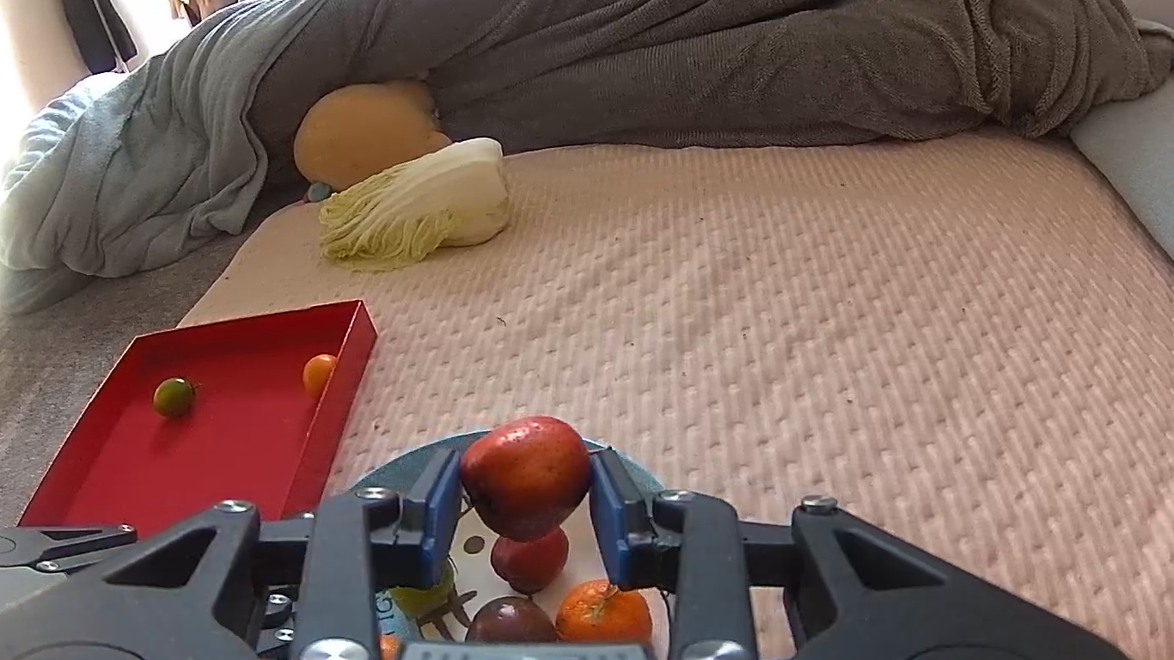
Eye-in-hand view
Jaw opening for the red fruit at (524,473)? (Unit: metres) About 0.03 metres.
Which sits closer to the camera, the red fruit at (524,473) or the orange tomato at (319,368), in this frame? The red fruit.
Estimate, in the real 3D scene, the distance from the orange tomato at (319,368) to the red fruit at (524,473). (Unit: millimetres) About 320 millimetres.
